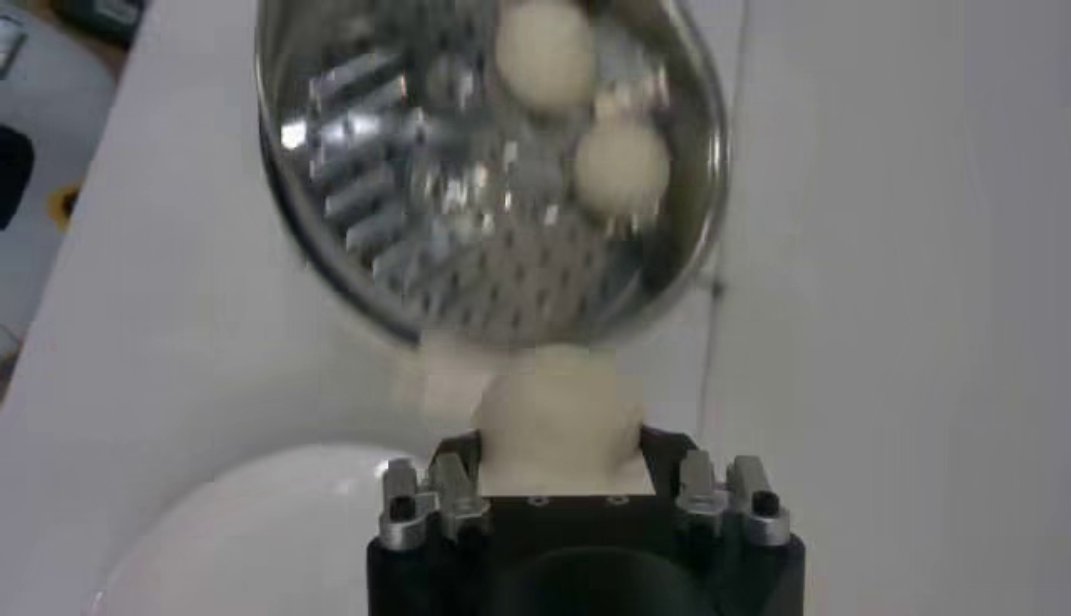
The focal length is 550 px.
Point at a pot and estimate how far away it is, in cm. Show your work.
Location: (486, 169)
Edge pixels: (268, 174), (728, 174)
Size in the image = 728 - 268 = 460 px
Physical size: about 29.0 cm
Distance from the camera = focal length * physical size / size in the image = 550 * 29.0 / 460 = 34.7 cm
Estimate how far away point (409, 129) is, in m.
0.363
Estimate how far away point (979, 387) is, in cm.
39.6
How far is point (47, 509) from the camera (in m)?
0.379
